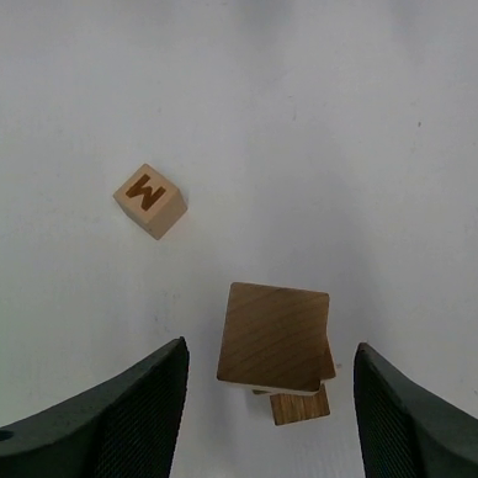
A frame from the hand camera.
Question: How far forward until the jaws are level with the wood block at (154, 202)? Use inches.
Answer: I'd say 5.8 in.

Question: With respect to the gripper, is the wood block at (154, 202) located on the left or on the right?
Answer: The answer is left.

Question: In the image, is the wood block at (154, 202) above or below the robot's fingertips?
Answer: In the image, the wood block at (154, 202) is above the robot's fingertips.

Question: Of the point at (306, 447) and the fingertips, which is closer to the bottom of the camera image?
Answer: The point at (306, 447) is nearer the bottom of the camera image than the fingertips.

